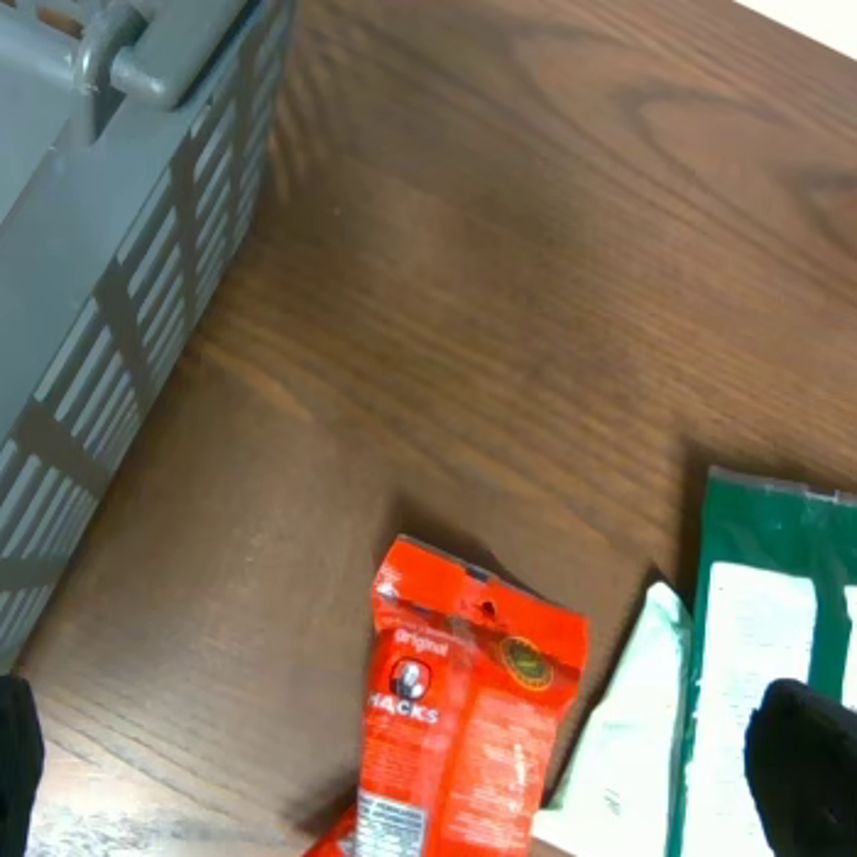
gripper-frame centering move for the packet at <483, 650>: right: 43 mm, then down: 167 mm
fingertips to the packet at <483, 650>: 269 mm
